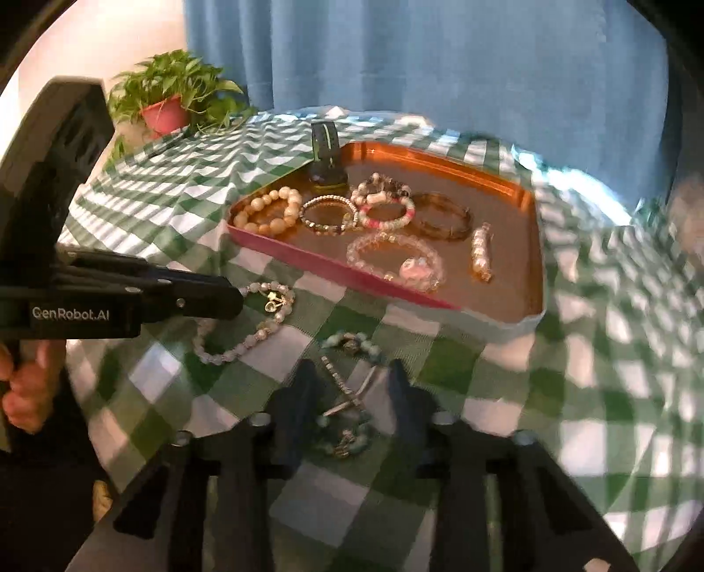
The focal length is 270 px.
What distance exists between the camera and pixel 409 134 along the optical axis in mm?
438

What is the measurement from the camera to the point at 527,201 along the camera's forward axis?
9.94 inches

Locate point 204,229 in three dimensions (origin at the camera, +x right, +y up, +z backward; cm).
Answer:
(-13.4, 6.4, -21.6)

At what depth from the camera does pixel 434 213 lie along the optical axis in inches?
9.01

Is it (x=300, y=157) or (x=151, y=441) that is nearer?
(x=151, y=441)

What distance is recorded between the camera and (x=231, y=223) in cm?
20.7

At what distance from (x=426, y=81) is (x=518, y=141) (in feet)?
0.723

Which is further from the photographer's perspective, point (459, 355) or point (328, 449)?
point (459, 355)

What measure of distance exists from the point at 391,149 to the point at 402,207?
15.6 centimetres

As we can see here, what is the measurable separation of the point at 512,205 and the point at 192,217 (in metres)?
0.348

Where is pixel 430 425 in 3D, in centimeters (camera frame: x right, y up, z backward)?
(2.5, -4.0, -7.5)

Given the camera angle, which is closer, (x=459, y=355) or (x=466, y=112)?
(x=459, y=355)

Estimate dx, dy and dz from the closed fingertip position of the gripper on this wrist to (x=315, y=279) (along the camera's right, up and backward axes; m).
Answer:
(-0.023, 0.049, -0.041)

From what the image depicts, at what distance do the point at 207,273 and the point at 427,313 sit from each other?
0.152 m

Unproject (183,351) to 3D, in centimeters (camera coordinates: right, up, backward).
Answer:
(-9.7, -3.1, -13.4)

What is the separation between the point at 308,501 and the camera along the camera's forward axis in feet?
0.283

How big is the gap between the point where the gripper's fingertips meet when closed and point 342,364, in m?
0.006

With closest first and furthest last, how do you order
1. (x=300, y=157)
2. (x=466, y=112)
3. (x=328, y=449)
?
1. (x=328, y=449)
2. (x=300, y=157)
3. (x=466, y=112)

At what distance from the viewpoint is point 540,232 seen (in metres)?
0.186

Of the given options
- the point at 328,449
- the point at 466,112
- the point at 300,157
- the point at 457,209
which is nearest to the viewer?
the point at 328,449

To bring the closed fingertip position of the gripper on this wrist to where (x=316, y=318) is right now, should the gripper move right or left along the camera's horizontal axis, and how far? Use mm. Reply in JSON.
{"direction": "left", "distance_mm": 20}

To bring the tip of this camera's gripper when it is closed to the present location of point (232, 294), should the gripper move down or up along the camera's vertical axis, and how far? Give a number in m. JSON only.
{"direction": "up", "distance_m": 0.039}

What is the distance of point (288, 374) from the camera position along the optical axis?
12.8 cm

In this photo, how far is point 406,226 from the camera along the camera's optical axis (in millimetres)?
214

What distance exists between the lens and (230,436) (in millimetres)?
68

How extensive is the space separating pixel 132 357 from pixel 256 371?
0.091 meters

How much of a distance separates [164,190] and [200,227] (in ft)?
0.599
